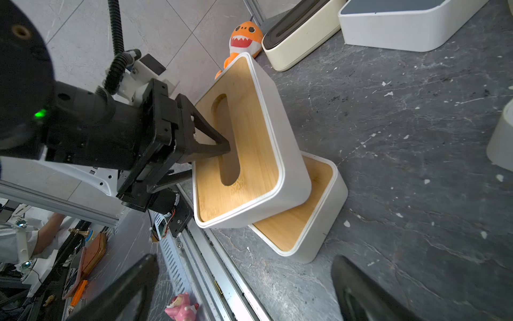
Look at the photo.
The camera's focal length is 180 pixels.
In the tool frame, the up-or-down offset from the tool line to the tan wood lid at <249, 144> is 2.3 centimeters up.
The approach-axis offset between the TCP and the tan wood lid at <249, 144> is 10.1 centimeters.
